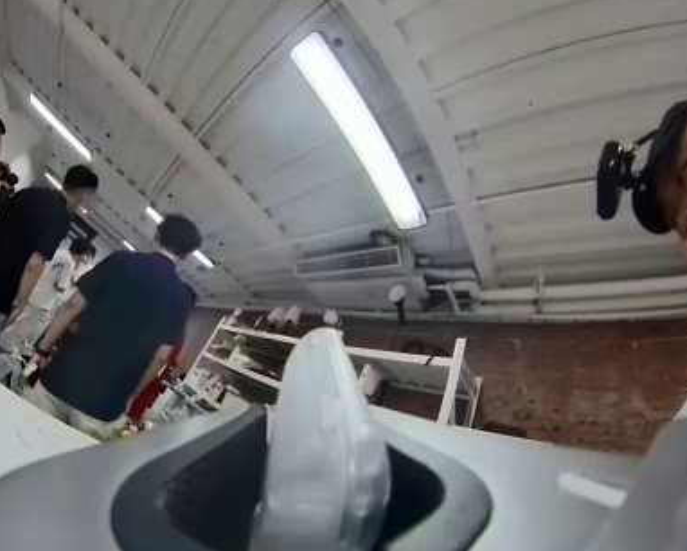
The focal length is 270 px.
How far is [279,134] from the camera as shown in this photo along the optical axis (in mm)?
1943

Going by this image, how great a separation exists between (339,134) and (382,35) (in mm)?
767

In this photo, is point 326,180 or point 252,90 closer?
point 252,90

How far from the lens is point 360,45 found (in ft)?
4.222

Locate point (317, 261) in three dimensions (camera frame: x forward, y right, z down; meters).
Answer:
(2.760, -0.261, -0.138)

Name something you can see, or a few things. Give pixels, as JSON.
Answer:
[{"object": "calculator", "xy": [319, 487]}]

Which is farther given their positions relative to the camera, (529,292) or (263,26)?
(529,292)

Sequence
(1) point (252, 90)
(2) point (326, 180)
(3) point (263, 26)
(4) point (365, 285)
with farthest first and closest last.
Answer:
1. (4) point (365, 285)
2. (2) point (326, 180)
3. (1) point (252, 90)
4. (3) point (263, 26)

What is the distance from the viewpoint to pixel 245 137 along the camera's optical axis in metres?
2.054

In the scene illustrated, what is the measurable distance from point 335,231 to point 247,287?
2705 mm

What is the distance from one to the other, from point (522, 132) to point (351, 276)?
180.5 centimetres

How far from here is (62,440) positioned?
51.4cm

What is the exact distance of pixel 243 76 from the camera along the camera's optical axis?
1.598 metres

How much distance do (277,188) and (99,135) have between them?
110.43 inches

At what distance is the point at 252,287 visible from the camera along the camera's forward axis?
14.607 ft

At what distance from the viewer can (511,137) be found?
56.57 inches

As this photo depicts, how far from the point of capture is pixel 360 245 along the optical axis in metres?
2.700

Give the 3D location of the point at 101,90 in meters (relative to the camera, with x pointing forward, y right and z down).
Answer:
(1.871, -2.511, -2.075)
